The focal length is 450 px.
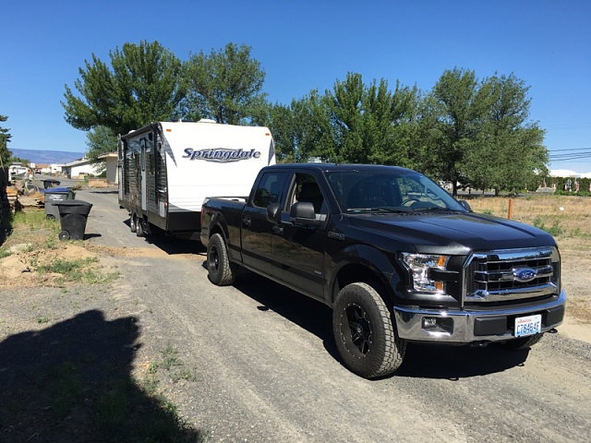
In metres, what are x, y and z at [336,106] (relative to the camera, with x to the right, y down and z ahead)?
(3.28, -9.19, 36.12)

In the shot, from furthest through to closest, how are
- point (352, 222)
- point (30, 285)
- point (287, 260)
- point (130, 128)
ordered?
1. point (130, 128)
2. point (30, 285)
3. point (287, 260)
4. point (352, 222)

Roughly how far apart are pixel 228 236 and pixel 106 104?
28.2 meters

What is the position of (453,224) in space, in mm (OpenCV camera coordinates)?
(1446, 30, 4129)

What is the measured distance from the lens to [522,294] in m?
3.74

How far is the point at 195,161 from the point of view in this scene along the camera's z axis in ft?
31.8

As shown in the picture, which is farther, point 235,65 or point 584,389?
point 235,65

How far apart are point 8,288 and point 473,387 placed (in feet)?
22.0

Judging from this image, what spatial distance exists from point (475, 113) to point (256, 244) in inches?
1618

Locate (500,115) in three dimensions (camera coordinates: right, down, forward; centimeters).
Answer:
(2363, -1216, 5200)

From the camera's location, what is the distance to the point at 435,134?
138ft

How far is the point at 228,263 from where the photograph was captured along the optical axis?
7227 mm

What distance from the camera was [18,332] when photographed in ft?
16.7

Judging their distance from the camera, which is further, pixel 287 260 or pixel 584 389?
pixel 287 260

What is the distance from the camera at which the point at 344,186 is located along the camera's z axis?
5074 millimetres

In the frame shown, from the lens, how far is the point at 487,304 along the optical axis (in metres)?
3.64

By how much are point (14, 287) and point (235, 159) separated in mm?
5006

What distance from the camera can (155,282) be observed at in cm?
762

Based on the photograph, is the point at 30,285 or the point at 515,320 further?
the point at 30,285

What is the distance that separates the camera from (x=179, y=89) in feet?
109

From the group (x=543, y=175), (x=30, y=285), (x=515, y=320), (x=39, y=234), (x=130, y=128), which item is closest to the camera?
(x=515, y=320)

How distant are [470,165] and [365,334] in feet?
135

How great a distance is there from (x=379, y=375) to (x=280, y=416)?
1034 mm
